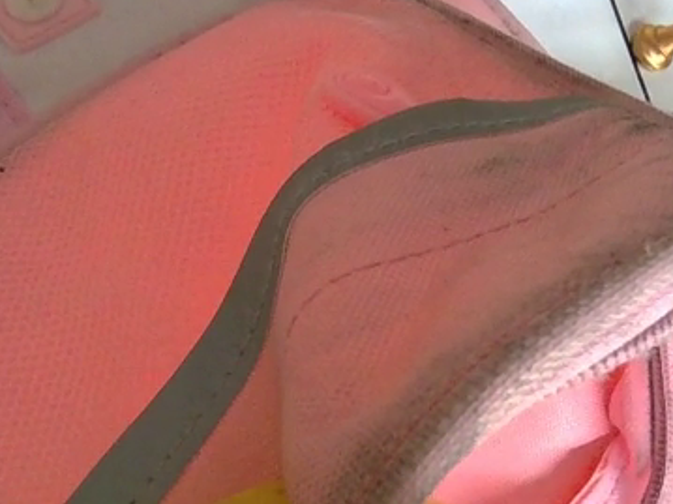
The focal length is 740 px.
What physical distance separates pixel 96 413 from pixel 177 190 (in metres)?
0.058

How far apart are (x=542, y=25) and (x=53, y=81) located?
0.306 meters

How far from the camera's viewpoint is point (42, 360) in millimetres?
174

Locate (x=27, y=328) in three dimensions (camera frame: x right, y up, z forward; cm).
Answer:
(-7.5, -1.9, 17.5)

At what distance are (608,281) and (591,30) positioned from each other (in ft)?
1.344

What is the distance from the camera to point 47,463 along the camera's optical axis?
169 mm

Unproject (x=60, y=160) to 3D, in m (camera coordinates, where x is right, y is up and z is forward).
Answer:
(-0.071, 0.024, 0.187)

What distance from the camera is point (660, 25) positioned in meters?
0.476

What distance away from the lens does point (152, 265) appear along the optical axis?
0.591 feet

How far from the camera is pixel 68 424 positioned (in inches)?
6.76

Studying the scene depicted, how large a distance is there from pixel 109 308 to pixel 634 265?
134 millimetres

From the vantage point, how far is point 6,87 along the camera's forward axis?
19.9cm

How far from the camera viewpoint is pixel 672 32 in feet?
1.447

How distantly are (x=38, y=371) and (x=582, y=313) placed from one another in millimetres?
140

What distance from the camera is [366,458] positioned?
0.234ft

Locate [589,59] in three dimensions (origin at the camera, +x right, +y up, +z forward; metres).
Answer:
(0.146, 0.112, 0.436)

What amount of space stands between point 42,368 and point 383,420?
0.415 ft

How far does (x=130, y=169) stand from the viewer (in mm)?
187
